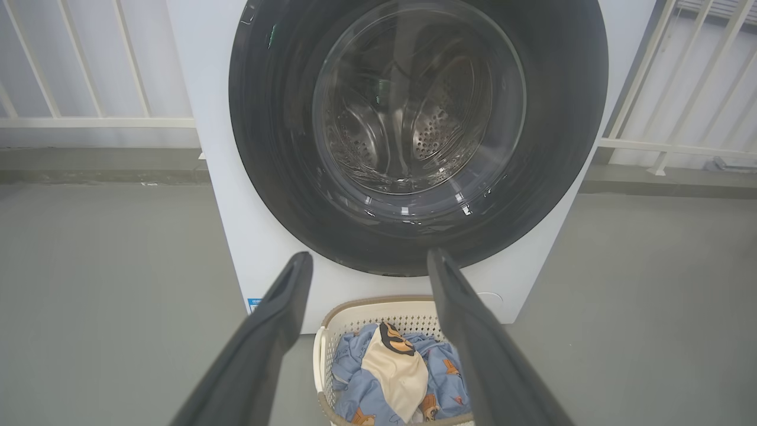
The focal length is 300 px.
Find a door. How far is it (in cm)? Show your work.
Location: (267, 147)
Edges: (235, 138), (594, 138)
Size in the image = 594 - 235 = 359 px
True size ≈ 46.8 cm
Depth = focal length * true size / size in the image = 300 * 46.8 / 359 = 39.1 cm
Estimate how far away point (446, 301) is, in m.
0.09
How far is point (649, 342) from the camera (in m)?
0.66
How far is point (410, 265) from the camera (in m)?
0.49
